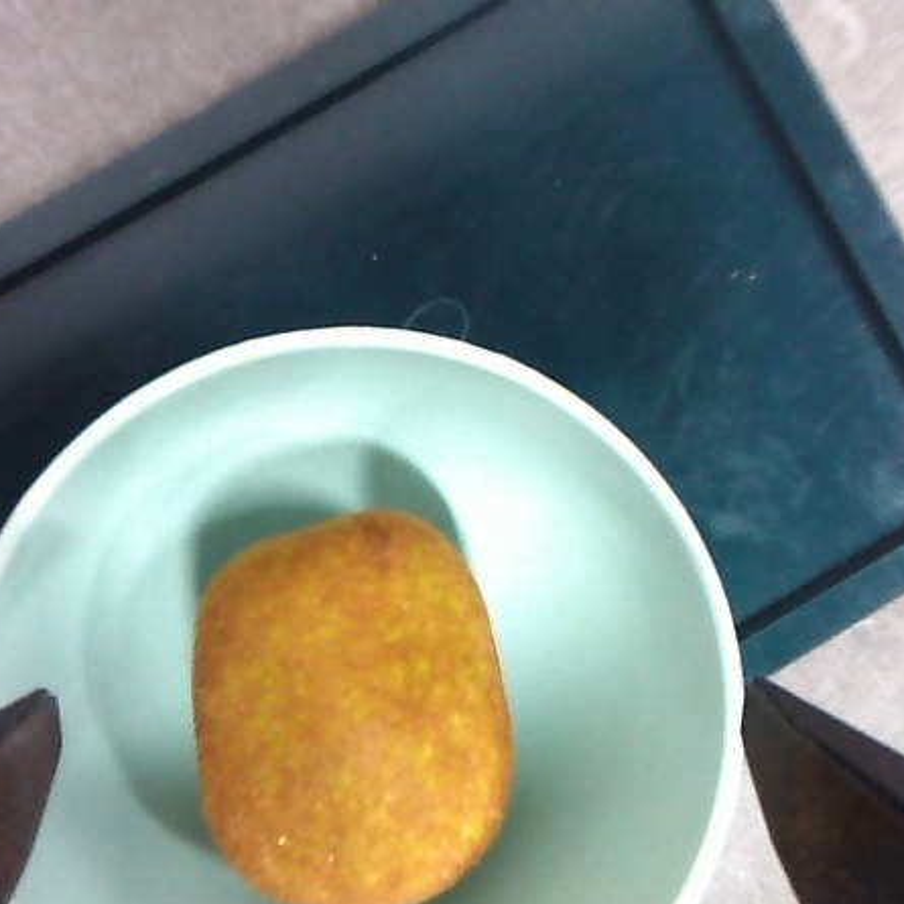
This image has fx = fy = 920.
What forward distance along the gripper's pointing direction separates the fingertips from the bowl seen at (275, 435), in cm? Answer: around 7.7 cm
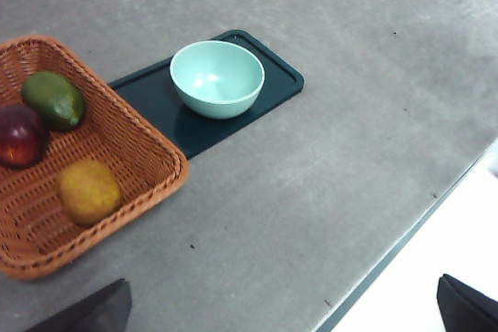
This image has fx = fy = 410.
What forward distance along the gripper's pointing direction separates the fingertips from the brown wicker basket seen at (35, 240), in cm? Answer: around 26.8 cm
